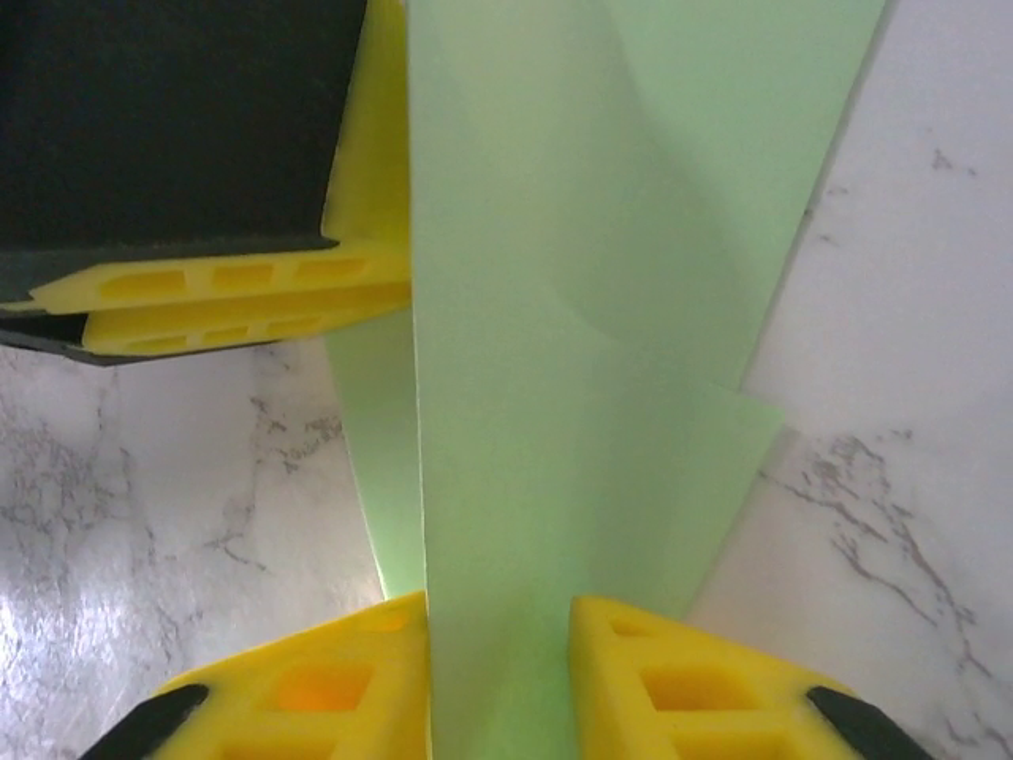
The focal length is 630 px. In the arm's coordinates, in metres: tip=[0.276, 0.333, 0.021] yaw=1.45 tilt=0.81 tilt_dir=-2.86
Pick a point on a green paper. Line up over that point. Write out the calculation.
Green paper: pixel (371, 355)
Where the gripper would land: (510, 625)
Error right in the image ≈ -0.032 m
Error up in the image ≈ 0.049 m
Image right, in the arm's axes = (cos(yaw), sin(yaw)) = (cos(1.45), sin(1.45)) = (0.121, 0.993)
Image up, in the arm's axes = (-sin(yaw), cos(yaw)) = (-0.993, 0.121)
Move = error right · image right + error up · image up = -0.032 · (0.121, 0.993) + 0.049 · (-0.993, 0.121) = (-0.053, -0.026) m
Goal = tip + move = (0.276, 0.333) + (-0.053, -0.026) = (0.223, 0.307) m
Distance to move = √((-0.053)² + (-0.026)²) = 0.059 m
Lined up before moving (within 0.02 m)? 0.059 ≥ 0.02, so no
